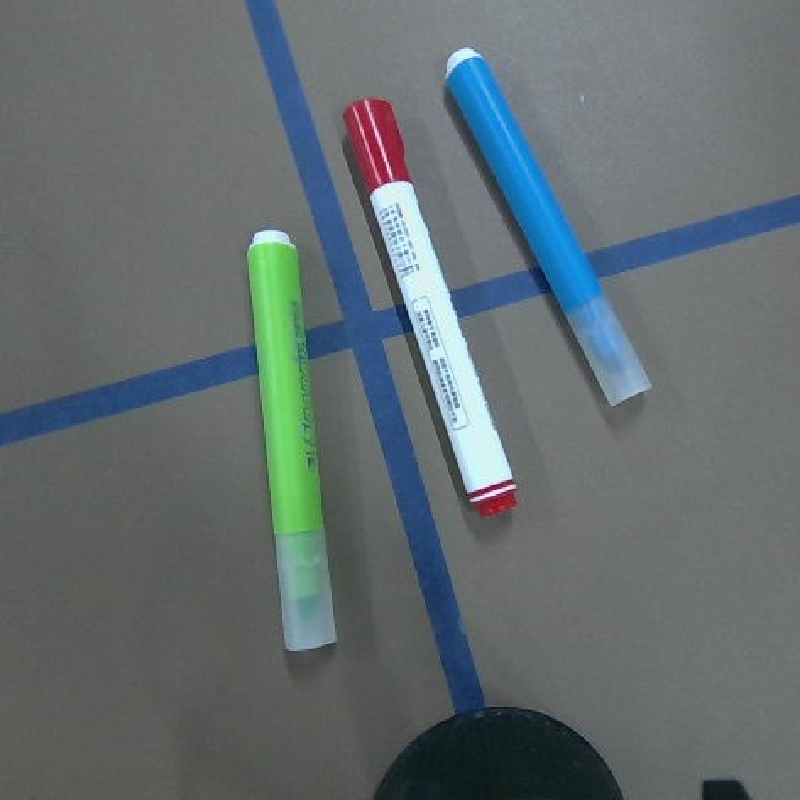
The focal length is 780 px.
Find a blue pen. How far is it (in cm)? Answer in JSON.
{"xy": [474, 88], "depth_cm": 26.6}
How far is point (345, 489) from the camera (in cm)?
25.6
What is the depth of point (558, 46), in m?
0.285
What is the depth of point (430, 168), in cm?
27.4
